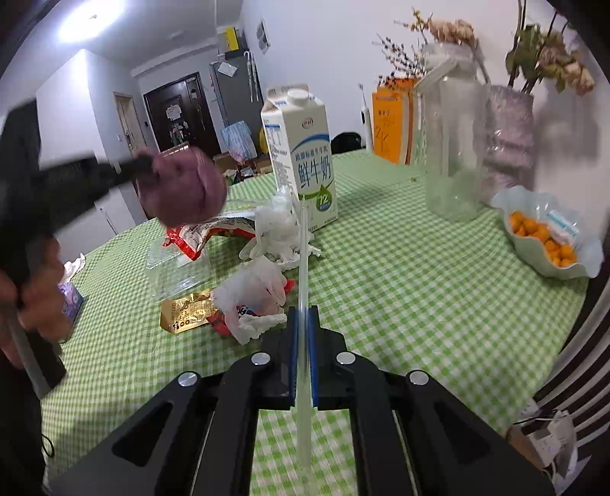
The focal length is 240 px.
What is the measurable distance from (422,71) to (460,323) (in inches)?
22.33

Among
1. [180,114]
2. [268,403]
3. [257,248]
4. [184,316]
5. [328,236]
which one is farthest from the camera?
[180,114]

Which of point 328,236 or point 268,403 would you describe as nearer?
point 268,403

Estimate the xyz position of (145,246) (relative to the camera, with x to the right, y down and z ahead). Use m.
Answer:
(-0.399, -0.016, 0.495)

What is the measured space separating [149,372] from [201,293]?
0.449 feet

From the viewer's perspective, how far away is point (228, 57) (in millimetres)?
2062

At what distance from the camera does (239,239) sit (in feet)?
1.361

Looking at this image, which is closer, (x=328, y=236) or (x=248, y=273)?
(x=248, y=273)

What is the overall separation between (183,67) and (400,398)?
5044 millimetres

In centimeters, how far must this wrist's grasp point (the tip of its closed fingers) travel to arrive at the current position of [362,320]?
12.5

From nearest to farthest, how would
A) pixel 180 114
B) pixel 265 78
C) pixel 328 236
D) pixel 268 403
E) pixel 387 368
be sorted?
pixel 268 403, pixel 387 368, pixel 328 236, pixel 265 78, pixel 180 114

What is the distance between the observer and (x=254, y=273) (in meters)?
0.239

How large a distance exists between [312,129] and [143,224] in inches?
24.78

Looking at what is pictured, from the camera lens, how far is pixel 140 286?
14.25 inches

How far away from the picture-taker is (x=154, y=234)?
540 mm

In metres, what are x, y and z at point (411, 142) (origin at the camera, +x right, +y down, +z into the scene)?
(0.294, -0.301, 0.543)

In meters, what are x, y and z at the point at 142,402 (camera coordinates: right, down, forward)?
(-0.184, 0.170, 0.178)

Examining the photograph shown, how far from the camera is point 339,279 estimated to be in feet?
0.946

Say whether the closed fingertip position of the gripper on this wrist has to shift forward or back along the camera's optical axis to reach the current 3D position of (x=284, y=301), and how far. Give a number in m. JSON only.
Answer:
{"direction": "forward", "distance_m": 0.106}

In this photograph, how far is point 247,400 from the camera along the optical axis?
0.062 m

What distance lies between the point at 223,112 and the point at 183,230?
9.441 ft

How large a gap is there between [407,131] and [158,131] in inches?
184.04

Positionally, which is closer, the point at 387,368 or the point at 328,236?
the point at 387,368

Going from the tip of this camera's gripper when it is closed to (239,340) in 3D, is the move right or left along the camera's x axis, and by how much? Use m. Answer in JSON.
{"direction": "left", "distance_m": 0.063}

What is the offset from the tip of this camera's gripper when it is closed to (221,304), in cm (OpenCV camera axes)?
(-8.8, 1.8, 10.5)

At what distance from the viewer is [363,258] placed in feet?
1.021

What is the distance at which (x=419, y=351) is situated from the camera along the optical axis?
18.8cm
